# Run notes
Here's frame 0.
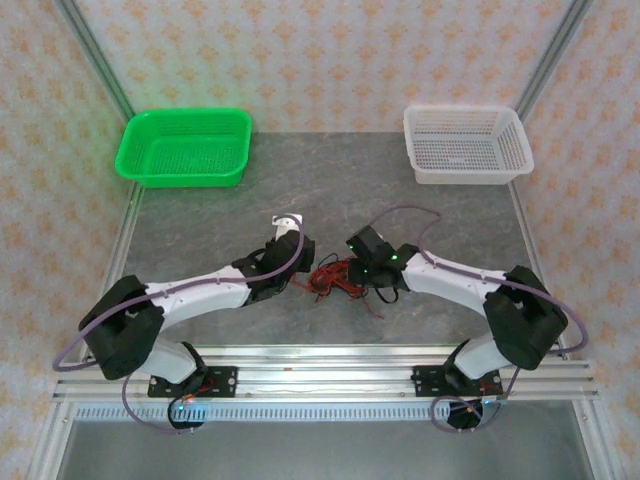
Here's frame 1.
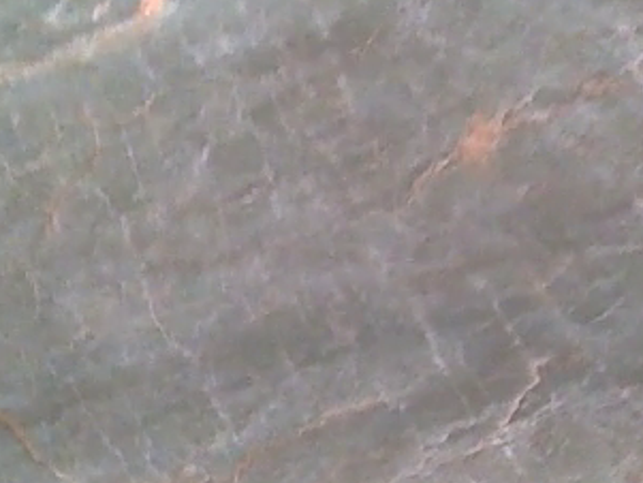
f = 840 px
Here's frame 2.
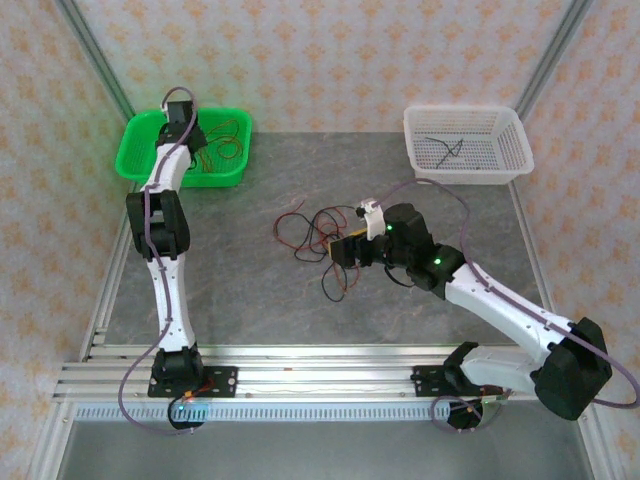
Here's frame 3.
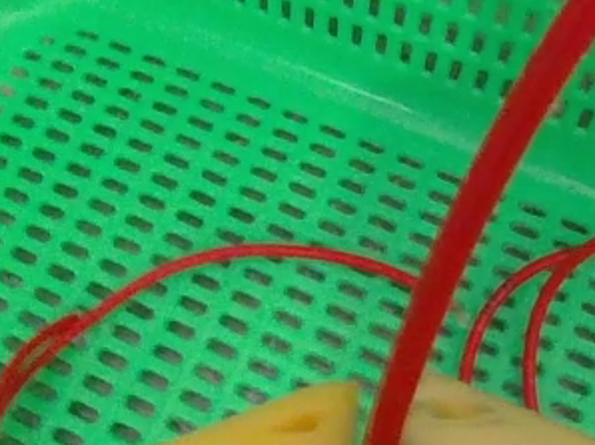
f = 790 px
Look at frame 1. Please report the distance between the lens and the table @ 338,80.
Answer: 261 mm.
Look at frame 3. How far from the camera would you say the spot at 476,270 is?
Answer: 202 mm.
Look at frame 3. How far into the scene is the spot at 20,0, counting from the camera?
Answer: 233 mm.
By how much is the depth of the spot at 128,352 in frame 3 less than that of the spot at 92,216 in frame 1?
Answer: 32 mm.
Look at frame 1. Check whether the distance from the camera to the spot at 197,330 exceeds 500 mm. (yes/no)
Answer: No.
